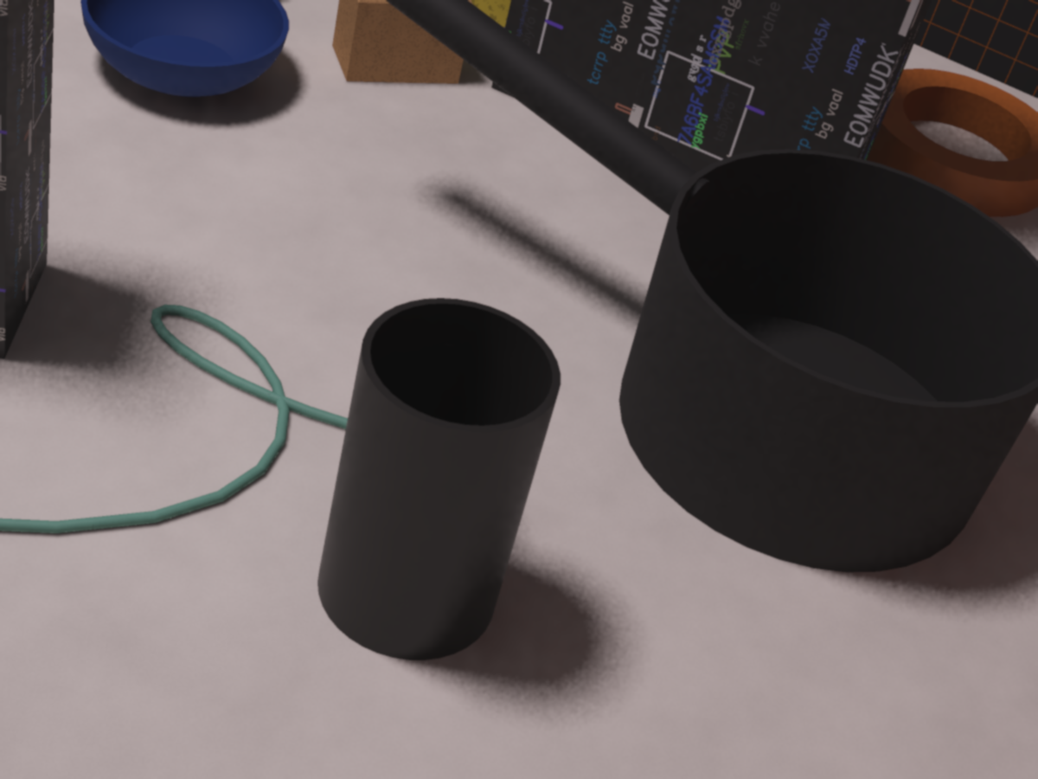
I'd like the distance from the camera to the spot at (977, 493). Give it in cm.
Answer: Approx. 69.1 cm.
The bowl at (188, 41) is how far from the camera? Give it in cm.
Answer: Approx. 88.2 cm.
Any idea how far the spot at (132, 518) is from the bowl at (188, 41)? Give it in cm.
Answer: Approx. 34.8 cm.
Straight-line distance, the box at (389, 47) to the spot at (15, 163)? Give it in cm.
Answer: Approx. 29.7 cm.
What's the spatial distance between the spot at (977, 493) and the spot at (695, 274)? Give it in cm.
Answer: Approx. 16.3 cm.
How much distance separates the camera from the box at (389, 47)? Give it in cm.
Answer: Approx. 88.4 cm.
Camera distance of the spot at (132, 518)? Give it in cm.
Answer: Approx. 62.4 cm.
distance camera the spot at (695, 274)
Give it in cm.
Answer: Approx. 76.5 cm.
